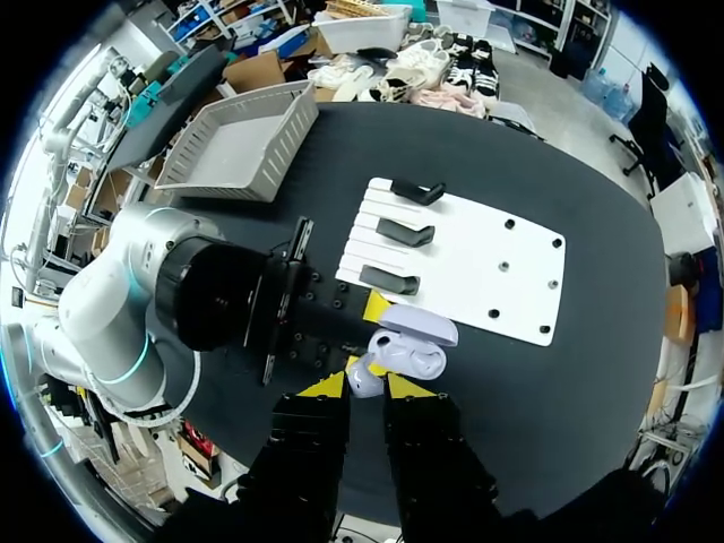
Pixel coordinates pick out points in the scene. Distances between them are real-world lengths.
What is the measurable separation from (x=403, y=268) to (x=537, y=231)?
200mm

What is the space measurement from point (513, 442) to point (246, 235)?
0.513m

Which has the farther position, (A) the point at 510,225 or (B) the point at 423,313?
(A) the point at 510,225

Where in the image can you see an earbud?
(362, 377)

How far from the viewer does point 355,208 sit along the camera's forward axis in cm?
32.1

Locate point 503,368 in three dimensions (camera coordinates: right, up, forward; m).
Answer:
(0.173, -0.107, 0.253)

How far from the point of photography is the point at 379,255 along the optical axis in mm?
295

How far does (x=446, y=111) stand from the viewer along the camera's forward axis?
32.8 cm

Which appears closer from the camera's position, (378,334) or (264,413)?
(378,334)

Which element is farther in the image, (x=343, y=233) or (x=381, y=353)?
(x=343, y=233)

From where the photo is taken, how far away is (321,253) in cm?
31.9

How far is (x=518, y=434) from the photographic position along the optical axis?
0.230 metres

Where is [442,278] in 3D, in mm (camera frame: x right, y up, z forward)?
(91, 6, 277)

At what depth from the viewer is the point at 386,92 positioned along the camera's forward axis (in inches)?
22.12

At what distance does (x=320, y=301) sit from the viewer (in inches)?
6.33

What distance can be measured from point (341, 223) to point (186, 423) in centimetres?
173.5

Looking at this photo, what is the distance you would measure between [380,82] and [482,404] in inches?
32.93

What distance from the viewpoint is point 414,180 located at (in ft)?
1.028
